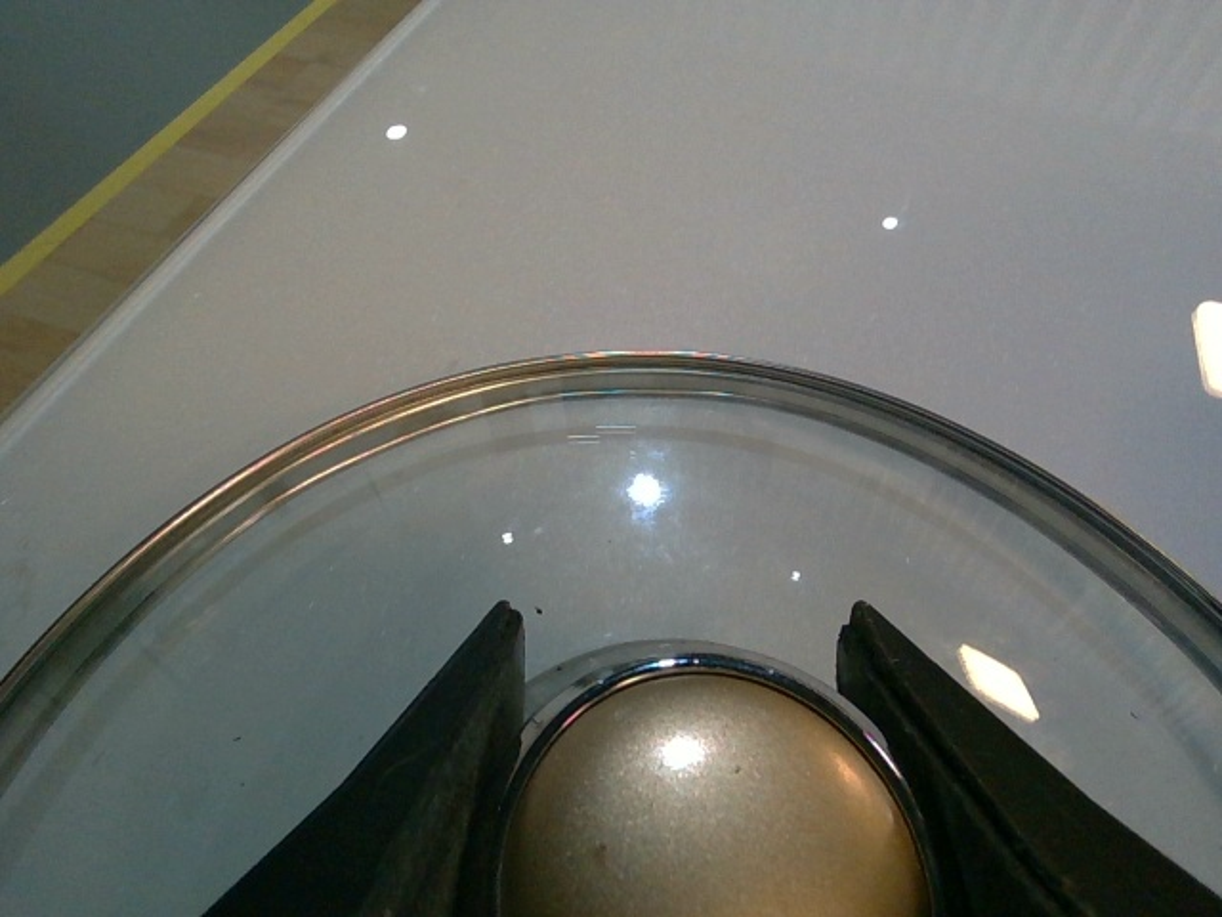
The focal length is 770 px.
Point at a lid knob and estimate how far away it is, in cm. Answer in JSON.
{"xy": [716, 803], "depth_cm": 7.3}
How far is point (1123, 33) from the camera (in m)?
0.31
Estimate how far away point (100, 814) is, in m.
0.14
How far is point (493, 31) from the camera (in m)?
0.30
